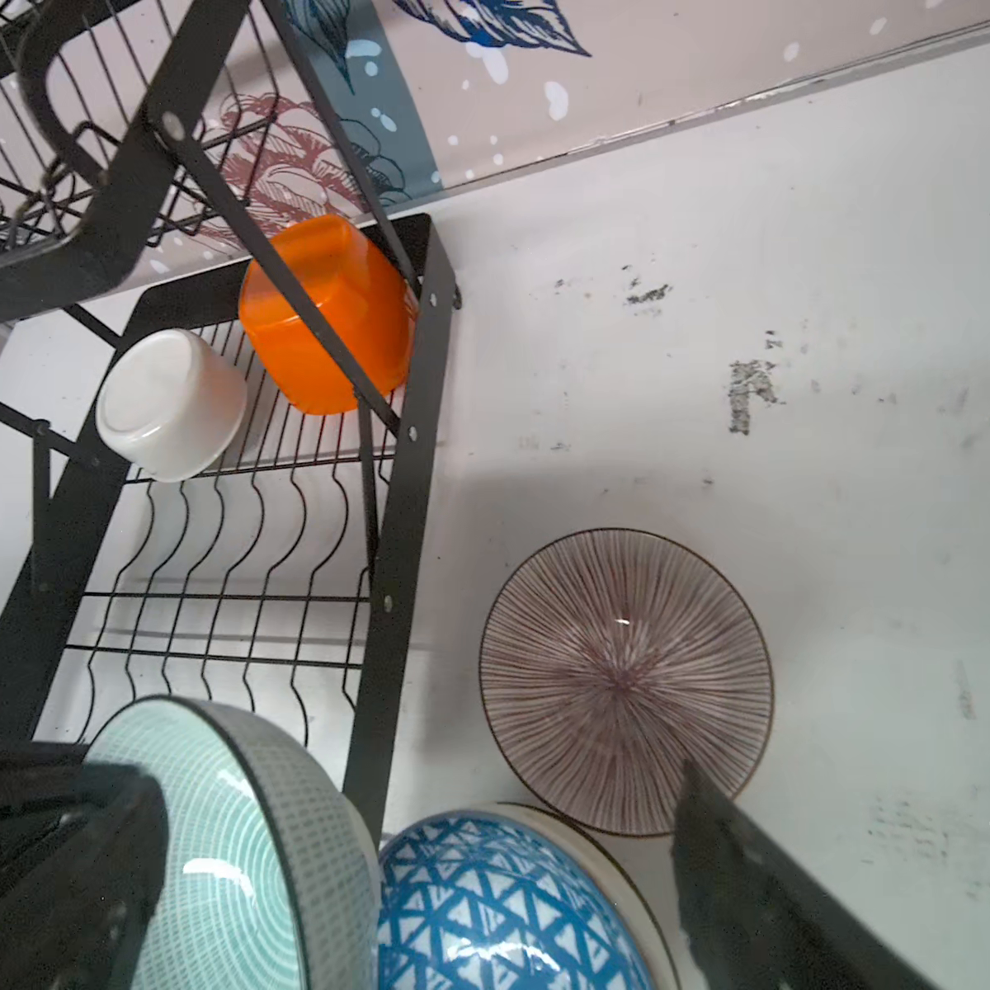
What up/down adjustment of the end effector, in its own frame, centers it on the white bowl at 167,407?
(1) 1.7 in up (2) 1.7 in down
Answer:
(2)
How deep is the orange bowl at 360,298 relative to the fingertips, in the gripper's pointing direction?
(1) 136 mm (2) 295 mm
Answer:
(2)
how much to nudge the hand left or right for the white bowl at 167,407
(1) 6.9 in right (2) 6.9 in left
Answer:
(2)
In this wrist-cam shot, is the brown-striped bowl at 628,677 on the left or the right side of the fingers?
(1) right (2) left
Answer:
(1)
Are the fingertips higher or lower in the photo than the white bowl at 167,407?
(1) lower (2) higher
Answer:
(1)
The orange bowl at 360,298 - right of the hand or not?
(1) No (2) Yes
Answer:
(1)
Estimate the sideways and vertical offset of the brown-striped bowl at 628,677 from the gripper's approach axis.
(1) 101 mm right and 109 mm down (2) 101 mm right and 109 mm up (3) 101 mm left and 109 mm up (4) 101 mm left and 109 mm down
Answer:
(1)
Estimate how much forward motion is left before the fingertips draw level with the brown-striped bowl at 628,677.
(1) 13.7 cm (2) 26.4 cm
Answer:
(1)
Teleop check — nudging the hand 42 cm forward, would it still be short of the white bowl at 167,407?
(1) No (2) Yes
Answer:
(1)
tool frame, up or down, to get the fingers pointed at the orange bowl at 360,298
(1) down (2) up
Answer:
(2)
